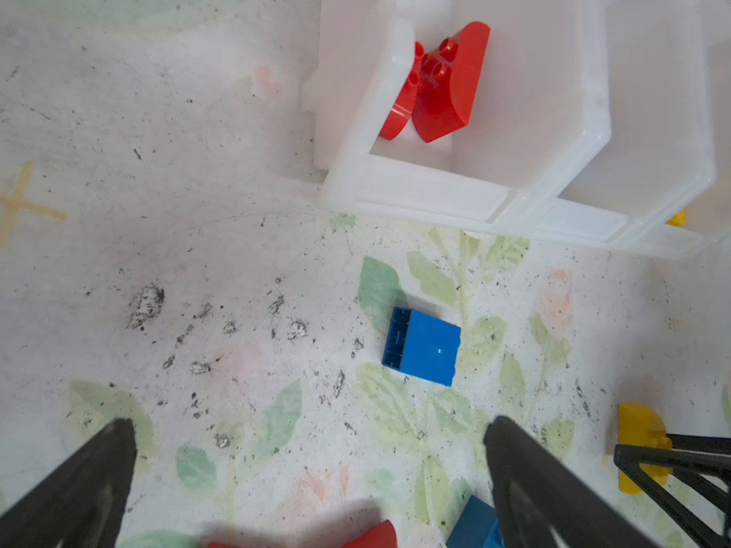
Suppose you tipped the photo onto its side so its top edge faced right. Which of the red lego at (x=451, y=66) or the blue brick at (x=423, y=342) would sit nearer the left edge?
the blue brick

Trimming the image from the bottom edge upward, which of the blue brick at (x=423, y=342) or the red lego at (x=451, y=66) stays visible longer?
the red lego

